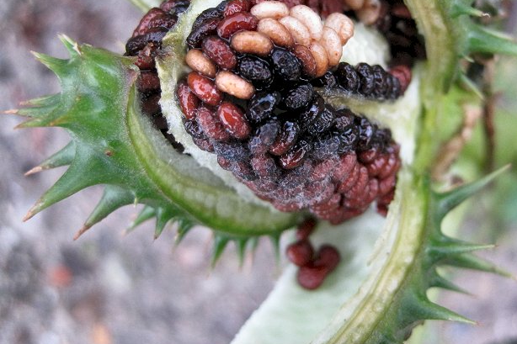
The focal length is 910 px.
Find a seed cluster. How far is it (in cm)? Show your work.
Location: (288, 107)
Edge pixels: (204, 11), (382, 213)
Span in pixels = sqrt((382 - 204)**2 + (213 - 11)**2) = 269 px
Real span ~ 2.4 cm
Distance from the camera = focal length * real span / span in pixels = 910 * 2.4 / 269 = 8.1 cm
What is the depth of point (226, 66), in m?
0.079
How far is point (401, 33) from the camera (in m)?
0.096
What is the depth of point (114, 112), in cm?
7.9
